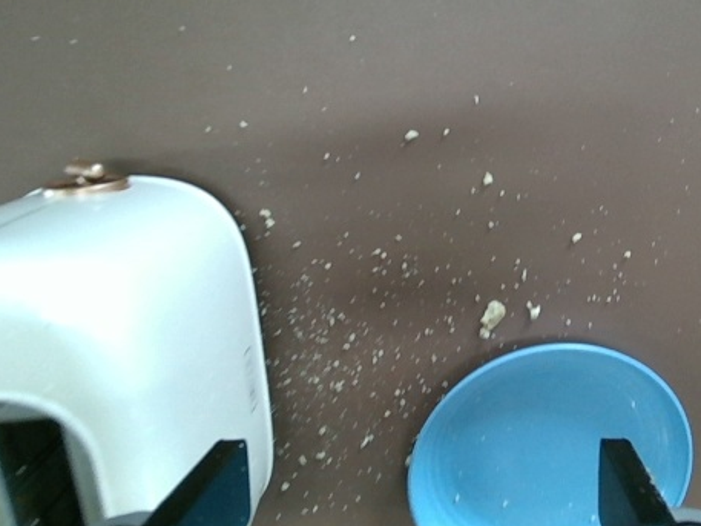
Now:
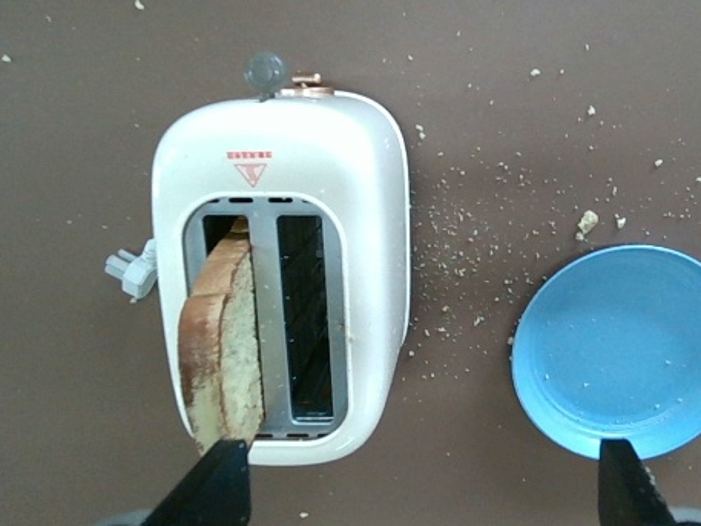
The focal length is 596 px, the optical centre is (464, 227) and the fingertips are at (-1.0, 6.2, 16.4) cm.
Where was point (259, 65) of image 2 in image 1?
out of view
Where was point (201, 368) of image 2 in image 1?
out of view
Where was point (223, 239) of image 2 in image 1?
out of view
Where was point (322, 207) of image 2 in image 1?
[55, 409]
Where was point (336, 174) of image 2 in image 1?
[74, 360]
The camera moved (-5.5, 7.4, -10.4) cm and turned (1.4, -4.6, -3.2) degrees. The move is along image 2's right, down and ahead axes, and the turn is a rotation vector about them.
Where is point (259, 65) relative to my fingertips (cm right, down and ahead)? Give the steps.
Same point in image 1: out of view, so can't triangulate
Depth ≈ 32.6 cm
Right of the camera = (x - centre x) · depth / focal length = (259 - 464) · 32.6 / 596 = -11.2 cm
Down from the camera = (y - centre y) · depth / focal length = (65 - 227) · 32.6 / 596 = -8.9 cm
Offset = (right, down, depth) - fingertips = (-11.2, -8.9, 32.6) - (-1.0, 6.2, 16.4) = (-10.2, -15.1, 16.2) cm
Between the fingers? no
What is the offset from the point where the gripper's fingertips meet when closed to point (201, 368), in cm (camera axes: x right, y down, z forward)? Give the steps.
Same point in image 1: out of view, so can't triangulate
Depth ≈ 26.9 cm
Right of the camera = (x - centre x) · depth / focal length = (201 - 464) · 26.9 / 596 = -11.9 cm
Down from the camera = (y - centre y) · depth / focal length = (368 - 227) · 26.9 / 596 = 6.4 cm
Offset = (right, down, depth) - fingertips = (-11.9, 6.4, 26.9) - (-1.0, 6.2, 16.4) = (-10.9, 0.2, 10.5) cm
Between the fingers? no
